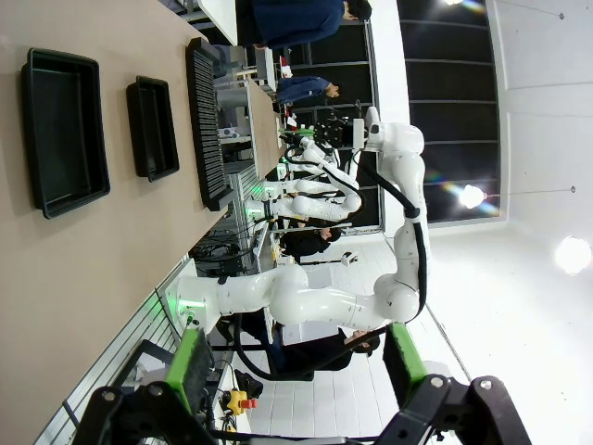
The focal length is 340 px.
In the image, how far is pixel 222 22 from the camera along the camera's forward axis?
1.167 m

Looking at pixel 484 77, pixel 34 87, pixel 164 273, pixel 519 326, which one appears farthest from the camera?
pixel 484 77

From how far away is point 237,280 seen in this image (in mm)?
983

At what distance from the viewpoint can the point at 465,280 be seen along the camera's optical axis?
421.0 cm

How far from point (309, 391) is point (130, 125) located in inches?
119.19

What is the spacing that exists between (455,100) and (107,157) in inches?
237.37

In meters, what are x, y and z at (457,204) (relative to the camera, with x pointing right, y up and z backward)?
(2.987, 0.420, -5.744)

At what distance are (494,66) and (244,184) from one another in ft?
18.162

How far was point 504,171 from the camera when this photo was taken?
5.330 meters

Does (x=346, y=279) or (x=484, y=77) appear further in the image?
(x=484, y=77)

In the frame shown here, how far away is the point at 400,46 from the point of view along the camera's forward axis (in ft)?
16.299

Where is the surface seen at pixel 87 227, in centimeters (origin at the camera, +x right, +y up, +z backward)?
(-28.5, -0.1, -39.4)

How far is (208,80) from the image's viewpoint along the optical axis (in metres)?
0.914

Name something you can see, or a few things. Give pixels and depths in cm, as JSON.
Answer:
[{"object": "trays", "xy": [62, 130], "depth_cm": 33.6}]

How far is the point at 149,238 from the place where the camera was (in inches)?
22.73

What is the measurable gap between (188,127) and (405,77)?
5.345 meters

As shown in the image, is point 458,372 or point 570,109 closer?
point 458,372

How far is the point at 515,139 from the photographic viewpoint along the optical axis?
484.0 cm
